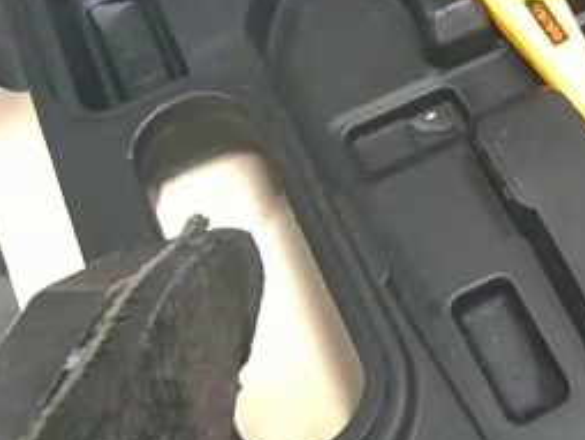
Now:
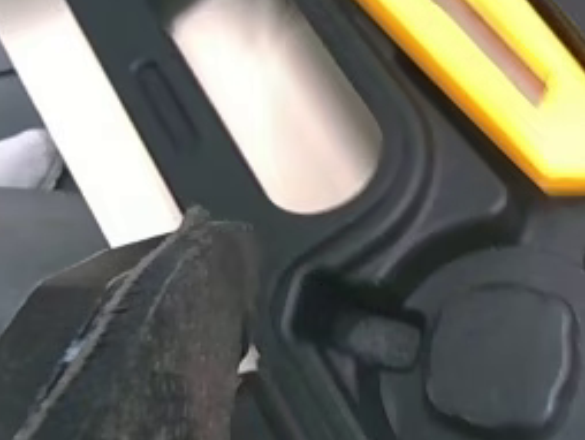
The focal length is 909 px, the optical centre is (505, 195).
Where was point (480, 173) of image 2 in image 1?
[461, 428]
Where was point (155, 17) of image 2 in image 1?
[143, 198]
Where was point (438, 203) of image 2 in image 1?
out of view
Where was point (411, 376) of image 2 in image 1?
out of view
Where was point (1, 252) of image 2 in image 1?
out of view
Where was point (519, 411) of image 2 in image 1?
out of view
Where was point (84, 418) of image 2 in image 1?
on the gripper
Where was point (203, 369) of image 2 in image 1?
on the gripper
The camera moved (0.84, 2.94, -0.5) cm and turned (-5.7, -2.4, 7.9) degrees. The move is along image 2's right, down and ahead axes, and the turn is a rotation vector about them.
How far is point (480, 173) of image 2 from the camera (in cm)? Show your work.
Match in image 1: (461, 428)
Lens distortion: small
With the camera's turn undone = (461, 428) rotated by (5.7, 2.4, -7.9) degrees = (525, 335)
Parallax in y = 335 - 173 = 162 px
Pixels from centre = 335 - 195 = 140 px
Depth = (focal length · move down - pixels from centre · move ahead) / parallax = (909 · 2.94 - 140 · (-0.5)) / 162 = (2672.46 - (-70)) / 162 = 2742.46 / 162 = 16.9 cm
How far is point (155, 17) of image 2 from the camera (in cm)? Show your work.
Match in image 1: (143, 198)
Lens distortion: small
With the camera's turn undone = (143, 198) rotated by (5.7, 2.4, -7.9) degrees = (183, 155)
Parallax in y = 155 - 17 = 138 px
Pixels from centre = 155 - 195 = -40 px
Depth = (focal length · move down - pixels from centre · move ahead) / parallax = (909 · 2.94 - (-40) · (-0.5)) / 138 = (2672.46 - 20) / 138 = 2652.46 / 138 = 19.2 cm
